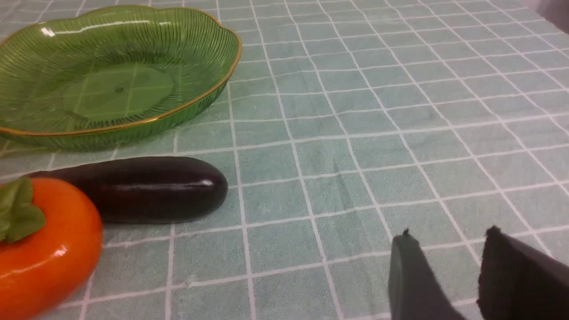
Of the point at [121, 123] and the point at [138, 182], which sits deeper in the scene?

It would be the point at [121, 123].

Tell me how far into the scene the point at [231, 234] sits, measured from the camera.

276 mm or so.

Give me the depth of the point at [449, 281].

Around 246 mm.

Depth estimate for the point at [384, 113], please.

The depth is 384 mm.

